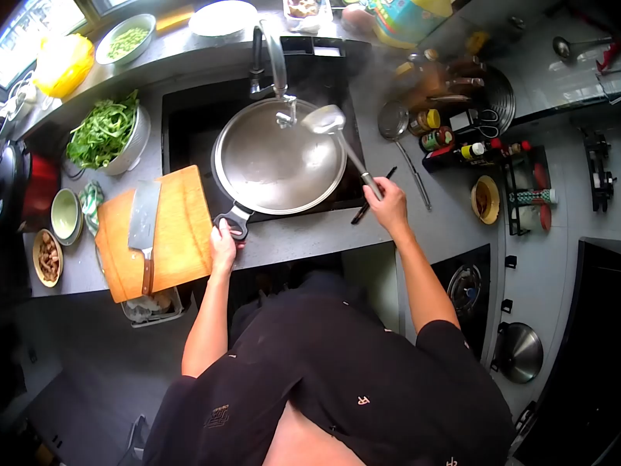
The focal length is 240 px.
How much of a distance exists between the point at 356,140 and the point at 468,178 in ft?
1.676

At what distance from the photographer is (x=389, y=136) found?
0.695 metres

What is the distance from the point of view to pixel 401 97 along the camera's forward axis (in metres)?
0.637

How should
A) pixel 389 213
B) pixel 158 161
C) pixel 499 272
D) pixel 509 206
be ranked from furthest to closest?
1. pixel 499 272
2. pixel 509 206
3. pixel 158 161
4. pixel 389 213

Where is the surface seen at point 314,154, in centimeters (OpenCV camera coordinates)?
(1.3, -24.0, 70.9)

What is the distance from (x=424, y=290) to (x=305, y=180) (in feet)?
1.521

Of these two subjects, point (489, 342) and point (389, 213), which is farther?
point (489, 342)

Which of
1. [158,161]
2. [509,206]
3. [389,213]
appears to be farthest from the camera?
[509,206]

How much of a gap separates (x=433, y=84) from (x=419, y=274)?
554mm

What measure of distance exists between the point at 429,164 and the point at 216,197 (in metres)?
0.775

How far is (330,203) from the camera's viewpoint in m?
0.672

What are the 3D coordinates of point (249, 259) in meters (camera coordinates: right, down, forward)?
(-0.167, 0.072, 0.641)

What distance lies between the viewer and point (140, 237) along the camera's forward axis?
1.796 feet

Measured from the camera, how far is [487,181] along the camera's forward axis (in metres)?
0.804

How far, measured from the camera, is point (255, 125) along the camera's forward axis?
64.5cm

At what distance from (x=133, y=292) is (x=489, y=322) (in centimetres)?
151.0

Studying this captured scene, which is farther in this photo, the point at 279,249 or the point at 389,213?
the point at 279,249

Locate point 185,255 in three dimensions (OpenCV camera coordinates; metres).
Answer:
(-0.339, 0.062, 0.588)

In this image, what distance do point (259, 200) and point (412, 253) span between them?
407mm

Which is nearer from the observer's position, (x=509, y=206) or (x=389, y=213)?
(x=389, y=213)

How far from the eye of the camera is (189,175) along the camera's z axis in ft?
1.899

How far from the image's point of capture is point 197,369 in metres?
0.343

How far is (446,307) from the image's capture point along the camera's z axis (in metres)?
0.392
